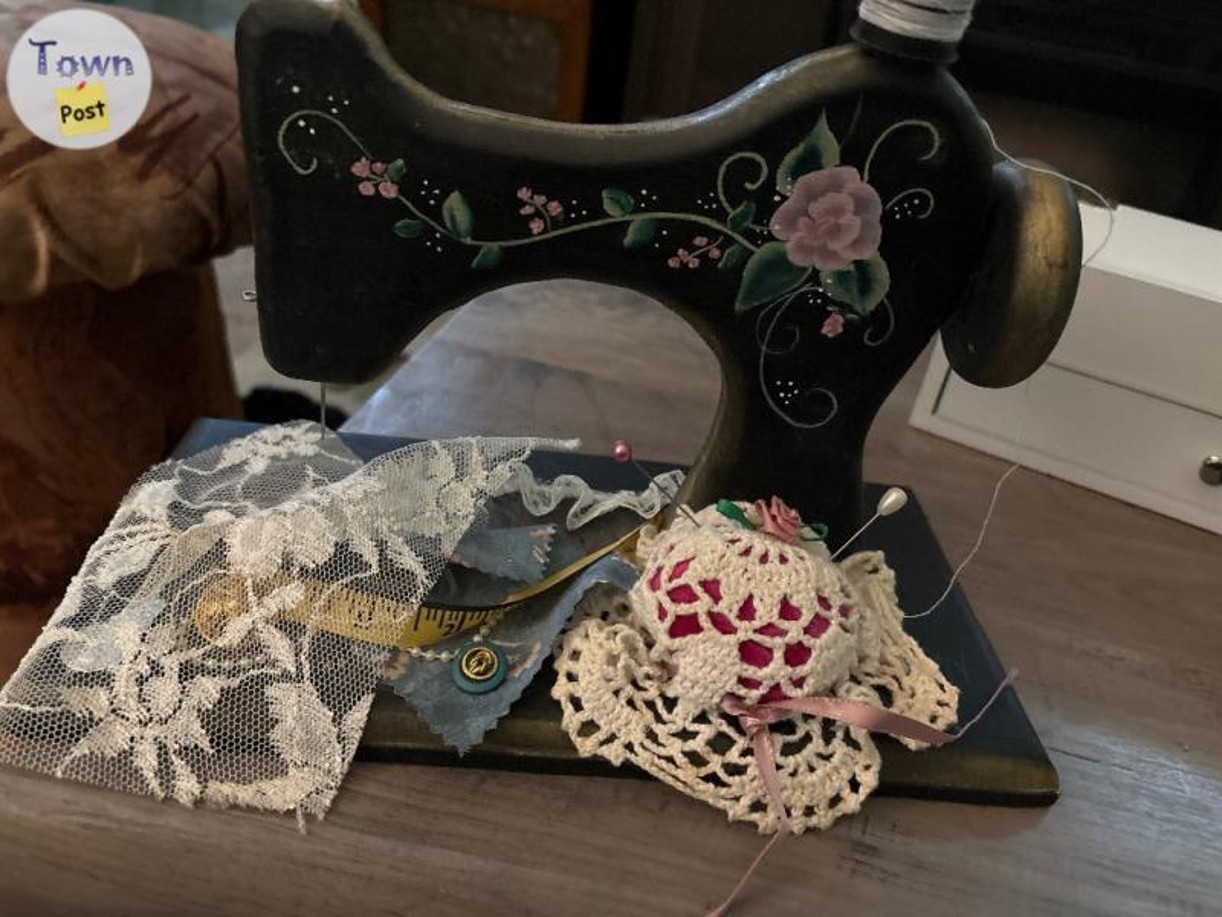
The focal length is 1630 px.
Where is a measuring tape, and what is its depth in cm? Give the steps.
Location: (367, 605)
Endpoints: (193, 615), (639, 532)
Apparent span = √((639 - 193)² + (615 - 532)²) = 454 px
Actual span ≈ 12.5 cm
Distance = focal length · actual span / apparent span = 1630 · 12.5 / 454 = 44.9 cm
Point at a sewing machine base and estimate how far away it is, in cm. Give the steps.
Location: (901, 775)
Endpoints: (181, 451), (1024, 714)
Apparent span = √((1024 - 181)² + (714 - 451)²) = 883 px
Actual span ≈ 23.8 cm
Distance = focal length · actual span / apparent span = 1630 · 23.8 / 883 = 43.9 cm
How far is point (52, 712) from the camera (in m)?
0.422
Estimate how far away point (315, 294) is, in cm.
43.2
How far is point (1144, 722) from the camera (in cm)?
47.9
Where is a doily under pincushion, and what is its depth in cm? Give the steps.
Location: (749, 657)
Endpoints: (556, 657), (956, 691)
Apparent span = √((956 - 556)² + (691 - 657)²) = 401 px
Actual span ≈ 10.5 cm
Distance = focal length · actual span / apparent span = 1630 · 10.5 / 401 = 42.7 cm
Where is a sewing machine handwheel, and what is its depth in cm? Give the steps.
Location: (1019, 280)
Endpoints: (989, 387), (1050, 174)
Apparent span = √((1050 - 989)² + (387 - 174)²) = 222 px
Actual span ≈ 5.6 cm
Distance = focal length · actual span / apparent span = 1630 · 5.6 / 222 = 41.1 cm
